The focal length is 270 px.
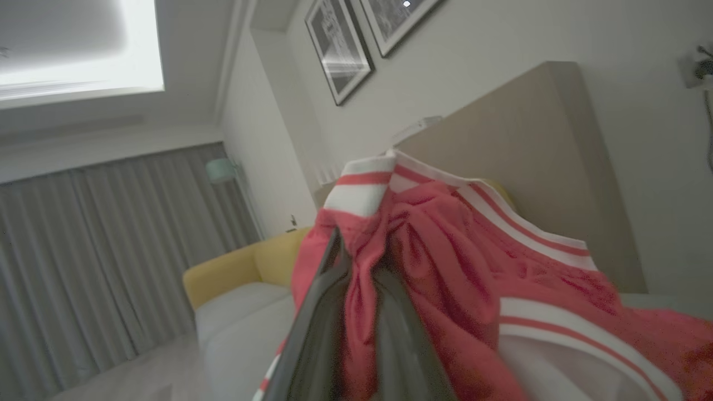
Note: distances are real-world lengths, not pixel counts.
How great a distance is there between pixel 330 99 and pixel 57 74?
2.088m

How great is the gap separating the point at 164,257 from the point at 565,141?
144.43 inches

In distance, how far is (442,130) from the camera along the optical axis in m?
0.959

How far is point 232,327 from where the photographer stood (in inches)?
49.66

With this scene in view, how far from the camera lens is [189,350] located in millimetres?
2303

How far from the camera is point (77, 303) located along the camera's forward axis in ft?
8.415

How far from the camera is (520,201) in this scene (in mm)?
806

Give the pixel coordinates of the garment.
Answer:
(473, 268)

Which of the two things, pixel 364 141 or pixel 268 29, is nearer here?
pixel 364 141

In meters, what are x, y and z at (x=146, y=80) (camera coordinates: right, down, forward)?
(-1.869, -1.180, 2.340)

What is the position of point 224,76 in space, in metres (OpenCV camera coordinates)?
(-1.263, -1.306, 2.562)

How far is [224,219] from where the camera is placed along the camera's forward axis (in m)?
3.443

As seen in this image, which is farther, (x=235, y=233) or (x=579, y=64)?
(x=235, y=233)

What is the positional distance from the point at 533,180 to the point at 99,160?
12.867ft

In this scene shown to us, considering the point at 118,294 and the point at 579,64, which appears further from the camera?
the point at 118,294

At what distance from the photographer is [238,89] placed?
245.1 centimetres

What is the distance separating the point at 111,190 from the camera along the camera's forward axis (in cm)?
288.6

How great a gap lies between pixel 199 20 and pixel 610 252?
2.661 m
